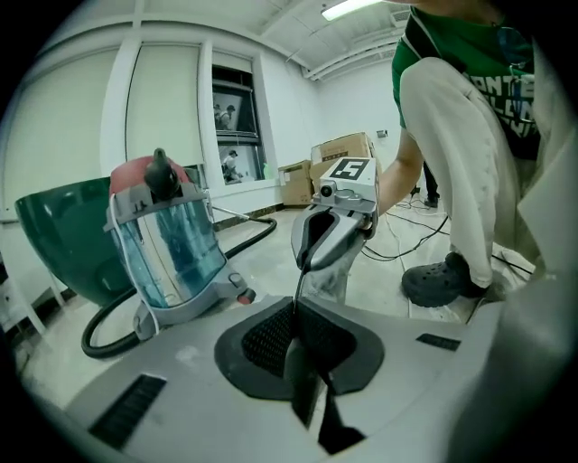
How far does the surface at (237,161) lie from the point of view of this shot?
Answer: 1661 mm or so.
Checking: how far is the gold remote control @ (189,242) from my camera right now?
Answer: I can't spot any gold remote control.
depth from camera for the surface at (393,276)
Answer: 363 mm.
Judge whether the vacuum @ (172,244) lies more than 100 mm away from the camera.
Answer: Yes
